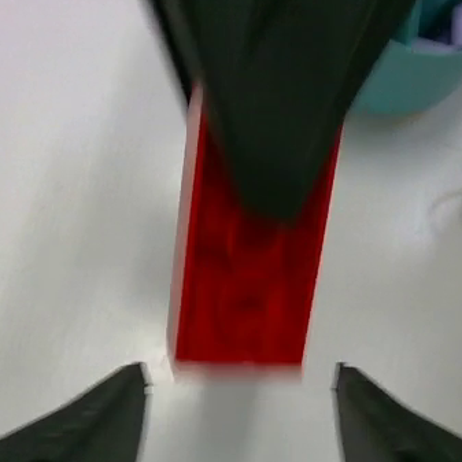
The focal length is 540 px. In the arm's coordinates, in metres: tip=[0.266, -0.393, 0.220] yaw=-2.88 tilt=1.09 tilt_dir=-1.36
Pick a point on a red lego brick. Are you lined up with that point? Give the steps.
Red lego brick: at (247, 269)
Going straight down, the gripper lands at: (238, 378)
Gap right in the picture ≈ 0.001 m
Gap up in the picture ≈ 0.023 m
Picture right, in the arm's axes = (cos(yaw), sin(yaw)) = (cos(-2.88), sin(-2.88)) = (-0.966, -0.259)
Picture up, in the arm's axes = (-sin(yaw), cos(yaw)) = (0.259, -0.966)
Move = gap right × picture right + gap up × picture up = 0.001 × (-0.966, -0.259) + 0.023 × (0.259, -0.966) = (0.005, -0.022) m
Goal = tip + move = (0.266, -0.393) + (0.005, -0.022) = (0.271, -0.415) m
Length of the move = √(0.005² + (-0.022)²) = 0.023 m
Lined up (within 0.02 m)? 0.023 ≥ 0.02, so no
